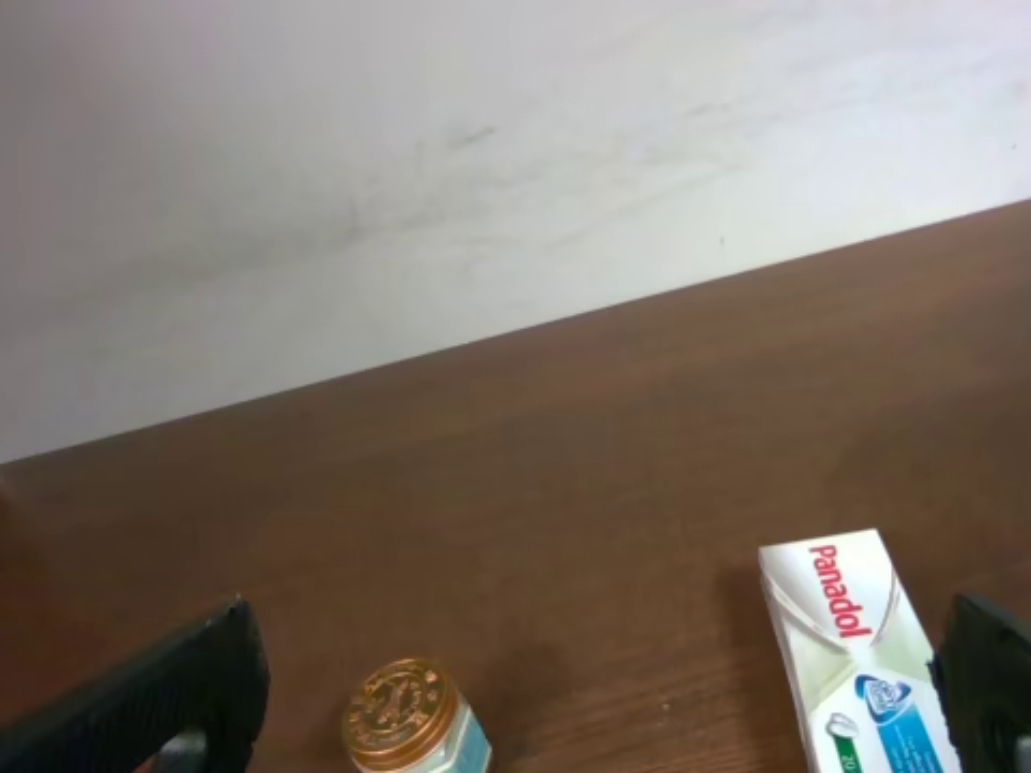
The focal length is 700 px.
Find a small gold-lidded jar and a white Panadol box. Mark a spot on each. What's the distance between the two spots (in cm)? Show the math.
Small gold-lidded jar: at (413, 720), depth ~ 23.4 cm
White Panadol box: at (862, 658), depth ~ 24.2 cm
Difference across the image ~ 15.6 cm
Depth difference = 24.2 - 23.4 = 0.8 cm
Distance = sqrt(difference across the image**2 + depth difference**2) = sqrt(15.6**2 + 0.8**2) = 15.6 cm
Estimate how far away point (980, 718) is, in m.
0.09
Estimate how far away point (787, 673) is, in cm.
26.2
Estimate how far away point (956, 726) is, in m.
0.09
